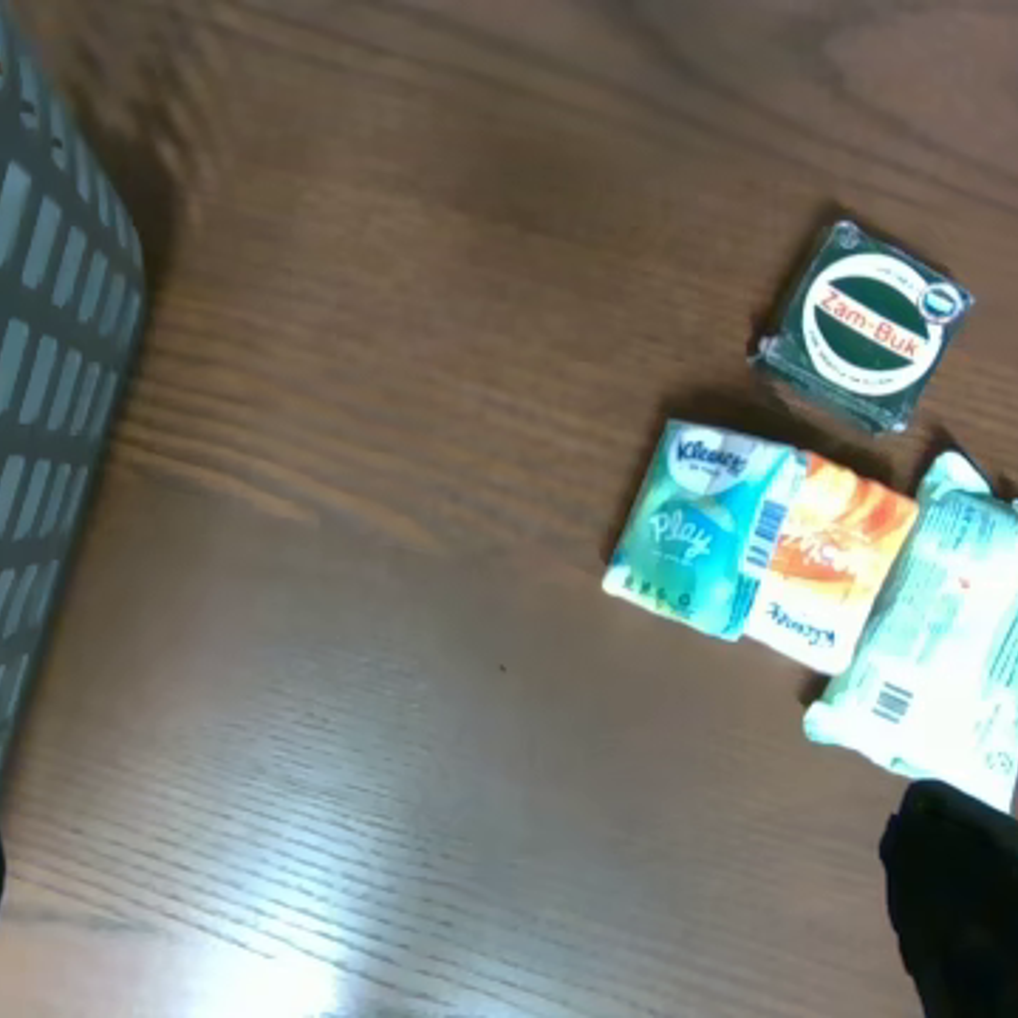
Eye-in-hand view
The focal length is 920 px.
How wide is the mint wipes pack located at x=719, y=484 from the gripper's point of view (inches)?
2.1 inches.
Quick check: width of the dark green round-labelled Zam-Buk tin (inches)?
2.5 inches.
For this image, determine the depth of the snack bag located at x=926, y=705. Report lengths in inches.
13.7 inches.
